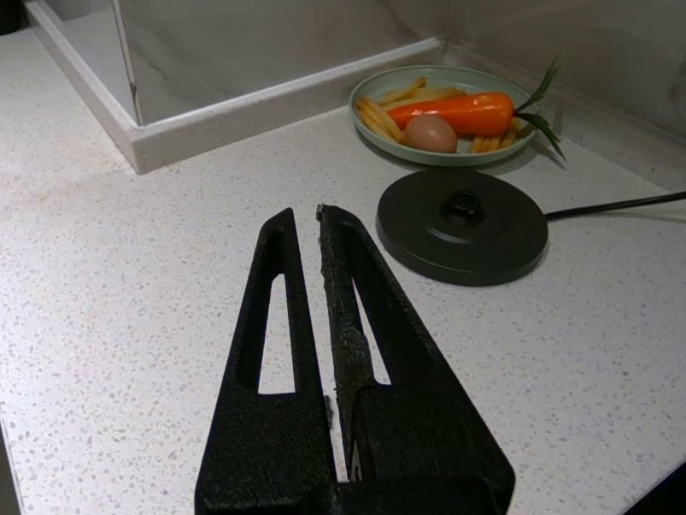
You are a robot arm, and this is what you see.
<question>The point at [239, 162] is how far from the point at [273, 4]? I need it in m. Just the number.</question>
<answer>0.158</answer>
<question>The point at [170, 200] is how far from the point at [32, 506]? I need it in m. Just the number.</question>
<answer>0.286</answer>
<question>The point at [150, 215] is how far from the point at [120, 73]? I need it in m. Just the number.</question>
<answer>0.143</answer>
